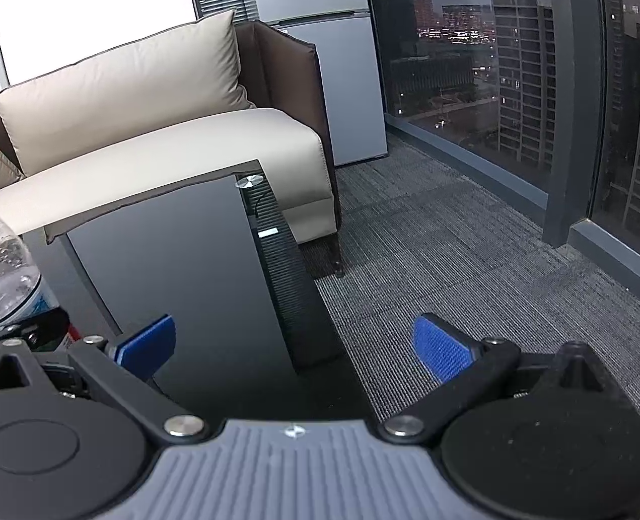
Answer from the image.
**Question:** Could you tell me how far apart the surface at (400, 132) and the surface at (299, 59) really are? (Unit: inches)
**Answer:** Roughly 45.7 inches in a straight line.

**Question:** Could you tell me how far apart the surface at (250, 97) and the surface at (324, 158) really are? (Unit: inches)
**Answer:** Roughly 28.1 inches in a straight line.

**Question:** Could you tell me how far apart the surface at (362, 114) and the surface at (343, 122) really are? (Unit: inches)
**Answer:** Roughly 3.7 inches in a straight line.

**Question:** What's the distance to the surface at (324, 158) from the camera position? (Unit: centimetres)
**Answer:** 84.1 centimetres from the camera.

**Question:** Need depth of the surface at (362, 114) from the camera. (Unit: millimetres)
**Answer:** The camera is 1585 millimetres from the surface at (362, 114).

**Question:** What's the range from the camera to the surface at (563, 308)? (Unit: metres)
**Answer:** Maybe 0.815 metres.

